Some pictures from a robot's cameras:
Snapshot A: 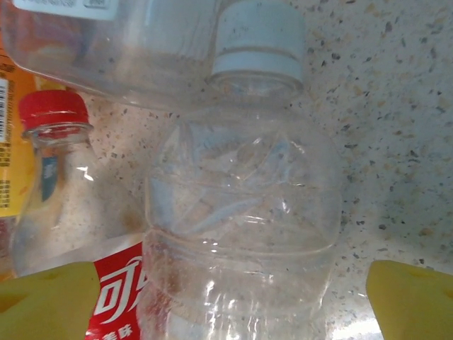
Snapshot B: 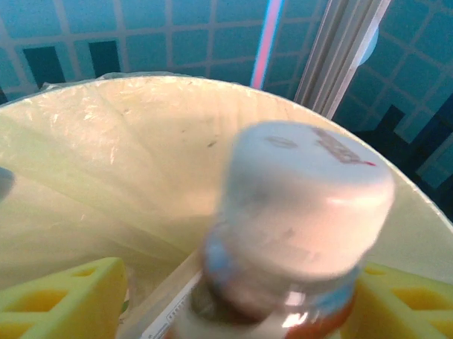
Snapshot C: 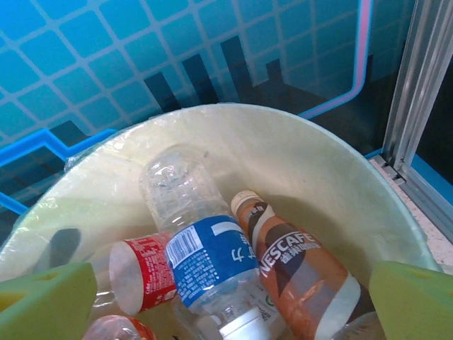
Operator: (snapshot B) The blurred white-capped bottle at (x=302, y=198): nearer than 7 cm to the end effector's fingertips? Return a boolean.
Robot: true
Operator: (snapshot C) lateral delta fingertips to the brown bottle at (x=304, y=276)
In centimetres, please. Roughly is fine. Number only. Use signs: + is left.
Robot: -5
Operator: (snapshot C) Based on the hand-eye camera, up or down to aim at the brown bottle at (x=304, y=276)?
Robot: down
